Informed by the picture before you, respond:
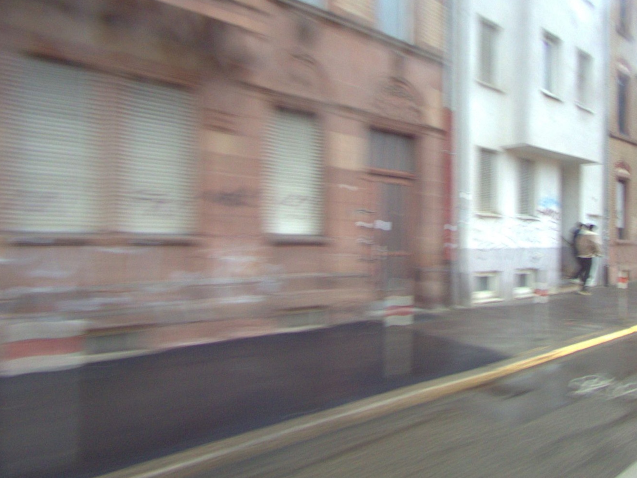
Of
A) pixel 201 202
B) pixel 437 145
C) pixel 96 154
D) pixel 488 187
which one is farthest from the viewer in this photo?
pixel 488 187

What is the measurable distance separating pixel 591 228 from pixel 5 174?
40.3 ft

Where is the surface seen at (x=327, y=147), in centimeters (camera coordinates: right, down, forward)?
(16, -144, 783)

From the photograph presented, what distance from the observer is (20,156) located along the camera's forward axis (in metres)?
5.60

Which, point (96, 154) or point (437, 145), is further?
point (437, 145)

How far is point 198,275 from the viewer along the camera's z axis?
21.5 ft

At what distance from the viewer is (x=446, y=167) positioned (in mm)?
9465

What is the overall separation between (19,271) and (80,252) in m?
0.61

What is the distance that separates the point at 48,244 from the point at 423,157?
639cm

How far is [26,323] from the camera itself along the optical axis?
530 cm

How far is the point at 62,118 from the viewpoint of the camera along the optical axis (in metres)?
5.82

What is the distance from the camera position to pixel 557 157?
12042 millimetres

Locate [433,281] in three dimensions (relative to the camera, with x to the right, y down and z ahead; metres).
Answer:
(2.24, 0.79, 9.14)

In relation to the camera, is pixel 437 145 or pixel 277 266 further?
pixel 437 145

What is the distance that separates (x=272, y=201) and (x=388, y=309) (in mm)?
3002

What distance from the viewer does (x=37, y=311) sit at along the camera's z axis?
17.9 ft

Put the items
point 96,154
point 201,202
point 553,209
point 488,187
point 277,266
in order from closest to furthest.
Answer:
1. point 96,154
2. point 201,202
3. point 277,266
4. point 488,187
5. point 553,209

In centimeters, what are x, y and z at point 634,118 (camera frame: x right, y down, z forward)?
(1054, -388, 1510)

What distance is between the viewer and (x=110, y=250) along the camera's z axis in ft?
19.4

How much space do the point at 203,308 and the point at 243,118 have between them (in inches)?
102

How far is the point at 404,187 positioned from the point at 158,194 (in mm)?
5034

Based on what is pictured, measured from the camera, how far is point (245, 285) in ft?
22.4

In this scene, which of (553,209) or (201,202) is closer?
(201,202)
